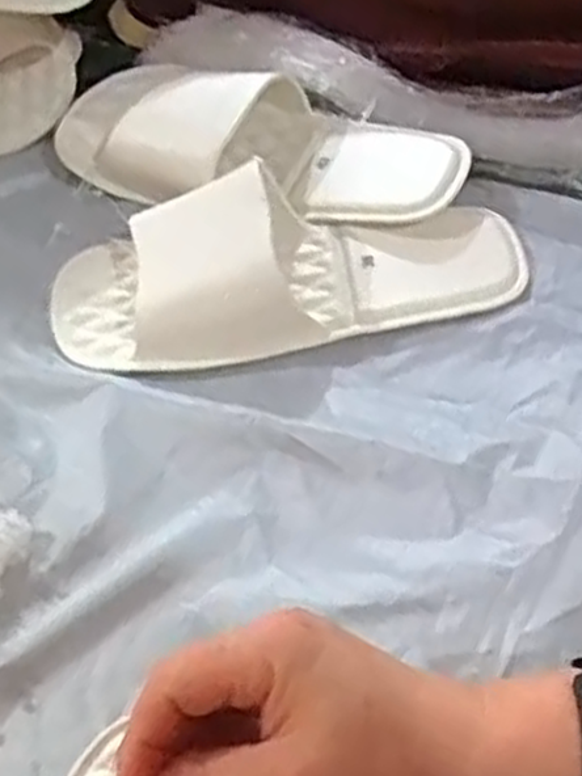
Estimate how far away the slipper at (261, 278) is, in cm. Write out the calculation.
Opposite edges: (48, 320), (509, 222)
Actual size across the view ≈ 27.1 cm
Size in pixels = √((509 - 48)² + (320 - 222)²) = 471 px
Focal length ≈ 1010 px
Depth = focal length × actual size / size in pixels = 1010 × 27.1 / 471 = 58.1 cm
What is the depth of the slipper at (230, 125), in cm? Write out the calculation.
Opposite edges: (59, 123), (472, 163)
Actual size across the view ≈ 26.8 cm
Size in pixels = √((472 - 59)² + (163 - 123)²) = 415 px
Depth = focal length × actual size / size in pixels = 1010 × 26.8 / 415 = 65.2 cm
